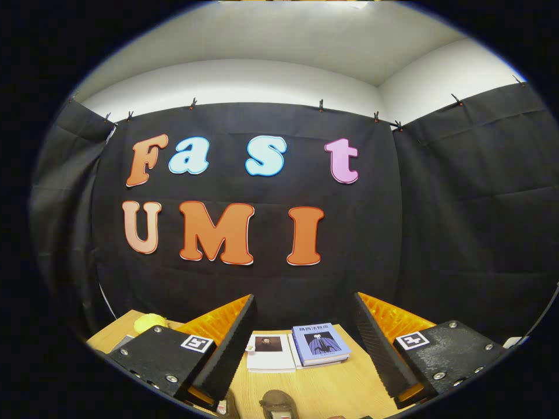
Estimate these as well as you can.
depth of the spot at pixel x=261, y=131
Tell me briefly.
I'd estimate 91.9cm.

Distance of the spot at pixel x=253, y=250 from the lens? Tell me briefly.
Maybe 82.7cm.

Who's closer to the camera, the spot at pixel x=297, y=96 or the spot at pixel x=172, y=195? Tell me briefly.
the spot at pixel x=172, y=195

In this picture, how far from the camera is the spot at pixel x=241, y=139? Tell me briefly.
90.3cm, roughly.

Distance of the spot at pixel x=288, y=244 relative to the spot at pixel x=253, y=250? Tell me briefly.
They're about 16.0cm apart.

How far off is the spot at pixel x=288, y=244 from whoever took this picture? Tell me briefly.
Approximately 84.3cm.

